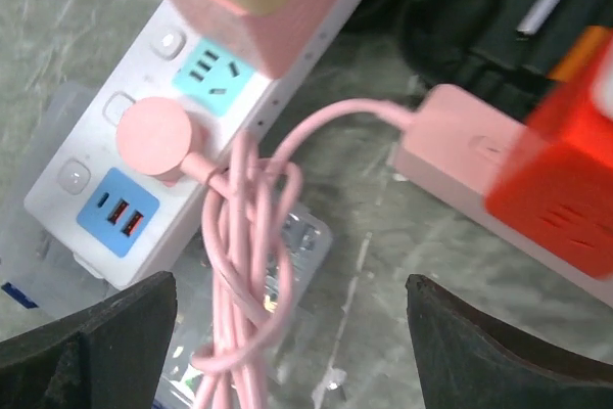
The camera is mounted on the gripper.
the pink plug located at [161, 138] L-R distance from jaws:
2.4 inches to the left
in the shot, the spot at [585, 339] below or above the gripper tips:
below
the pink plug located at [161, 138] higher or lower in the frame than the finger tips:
higher
